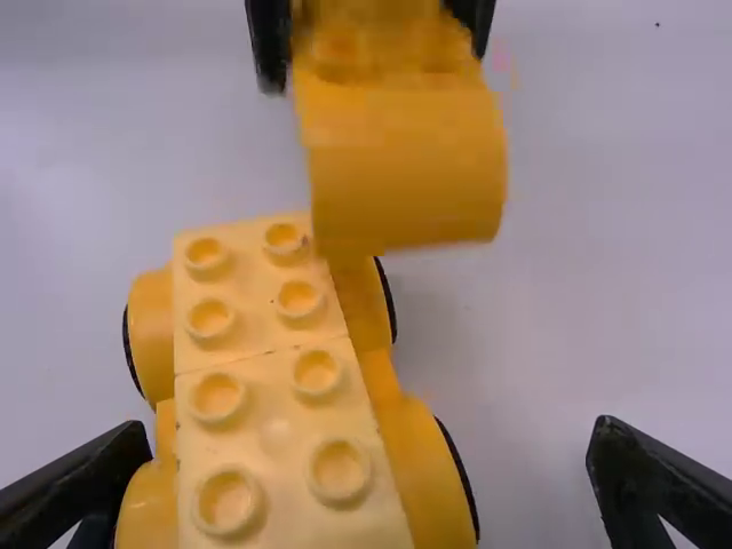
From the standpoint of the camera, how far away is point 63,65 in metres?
0.237

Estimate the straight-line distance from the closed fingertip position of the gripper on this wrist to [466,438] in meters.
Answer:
0.030

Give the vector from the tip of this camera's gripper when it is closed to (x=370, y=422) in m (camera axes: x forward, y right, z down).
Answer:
(-0.024, 0.000, -0.012)

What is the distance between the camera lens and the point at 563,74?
0.234 metres

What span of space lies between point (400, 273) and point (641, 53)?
0.714ft

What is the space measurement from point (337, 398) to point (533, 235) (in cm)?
11.1

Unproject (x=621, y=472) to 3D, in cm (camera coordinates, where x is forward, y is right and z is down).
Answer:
(8.2, 4.7, 3.6)

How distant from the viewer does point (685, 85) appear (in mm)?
227

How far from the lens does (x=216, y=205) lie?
0.167 m

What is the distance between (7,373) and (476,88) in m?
0.140

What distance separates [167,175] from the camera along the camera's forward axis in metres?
0.179

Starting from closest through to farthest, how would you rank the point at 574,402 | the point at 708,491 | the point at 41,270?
the point at 708,491 < the point at 574,402 < the point at 41,270

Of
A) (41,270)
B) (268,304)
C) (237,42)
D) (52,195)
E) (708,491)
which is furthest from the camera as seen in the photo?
(237,42)

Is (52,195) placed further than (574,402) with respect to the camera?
Yes

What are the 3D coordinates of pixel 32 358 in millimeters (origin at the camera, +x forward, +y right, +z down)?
(126, -95, 22)

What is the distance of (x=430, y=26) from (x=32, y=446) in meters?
0.133

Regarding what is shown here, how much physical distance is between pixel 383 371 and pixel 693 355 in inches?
3.90

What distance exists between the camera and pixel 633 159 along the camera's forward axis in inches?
7.35

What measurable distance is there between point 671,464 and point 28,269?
0.594 feet

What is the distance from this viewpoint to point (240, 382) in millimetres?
72

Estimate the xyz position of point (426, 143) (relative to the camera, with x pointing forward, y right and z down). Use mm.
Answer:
(72, 9, -22)

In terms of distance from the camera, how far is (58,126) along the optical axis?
0.201 metres

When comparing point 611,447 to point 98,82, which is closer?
point 611,447

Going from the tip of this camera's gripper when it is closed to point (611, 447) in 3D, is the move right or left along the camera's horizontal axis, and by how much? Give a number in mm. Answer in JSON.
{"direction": "right", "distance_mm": 46}

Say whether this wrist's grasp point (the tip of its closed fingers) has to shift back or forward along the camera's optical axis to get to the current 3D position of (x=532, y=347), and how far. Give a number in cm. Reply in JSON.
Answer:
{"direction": "forward", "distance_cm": 3.5}

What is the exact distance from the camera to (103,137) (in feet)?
0.640

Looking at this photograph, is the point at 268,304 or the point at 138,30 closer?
the point at 268,304
